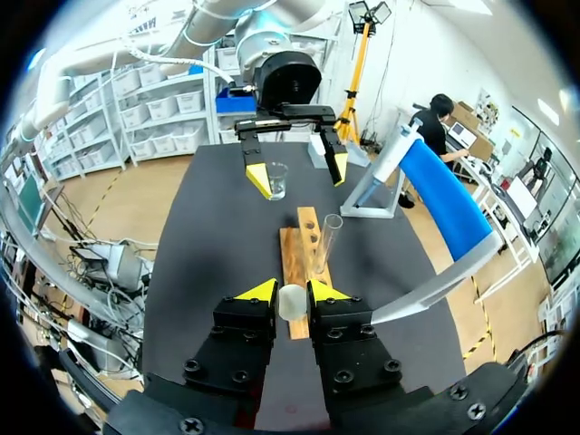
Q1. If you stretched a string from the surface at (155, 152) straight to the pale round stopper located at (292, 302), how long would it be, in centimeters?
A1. ~242.6cm

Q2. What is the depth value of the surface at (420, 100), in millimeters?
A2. ~2077mm

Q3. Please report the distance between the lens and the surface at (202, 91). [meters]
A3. ~1.476m

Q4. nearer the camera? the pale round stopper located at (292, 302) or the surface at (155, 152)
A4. The pale round stopper located at (292, 302)

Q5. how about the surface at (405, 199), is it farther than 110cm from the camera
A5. Yes

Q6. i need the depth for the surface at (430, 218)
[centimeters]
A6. ~164.8cm

